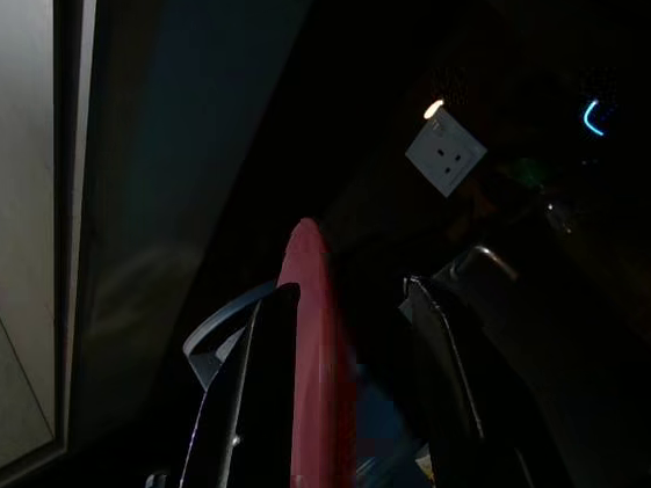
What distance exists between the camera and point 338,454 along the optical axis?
0.303 feet

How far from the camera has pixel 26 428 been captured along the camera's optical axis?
107.7 centimetres

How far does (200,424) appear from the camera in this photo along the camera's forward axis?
0.074 m

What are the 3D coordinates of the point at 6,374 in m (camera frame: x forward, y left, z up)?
(0.936, 0.635, -0.260)

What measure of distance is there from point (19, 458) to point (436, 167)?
1.145 m

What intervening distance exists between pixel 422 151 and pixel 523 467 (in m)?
0.588

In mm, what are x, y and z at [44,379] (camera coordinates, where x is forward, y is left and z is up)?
(869, 518, -250)

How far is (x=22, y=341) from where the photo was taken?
2.746 ft

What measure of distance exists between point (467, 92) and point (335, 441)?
0.544 m

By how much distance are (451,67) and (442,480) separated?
556mm

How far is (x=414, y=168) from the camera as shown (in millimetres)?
651

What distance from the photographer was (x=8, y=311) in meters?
0.811

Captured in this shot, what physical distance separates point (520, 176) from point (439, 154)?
0.354 ft

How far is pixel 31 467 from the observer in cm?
106.4

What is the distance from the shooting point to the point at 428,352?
9.3 centimetres

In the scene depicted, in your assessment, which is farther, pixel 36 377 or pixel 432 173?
pixel 36 377

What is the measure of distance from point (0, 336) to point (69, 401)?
7.39 inches

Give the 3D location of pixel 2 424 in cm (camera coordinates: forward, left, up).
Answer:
(100.9, 68.9, -38.6)

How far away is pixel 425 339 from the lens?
0.317 ft
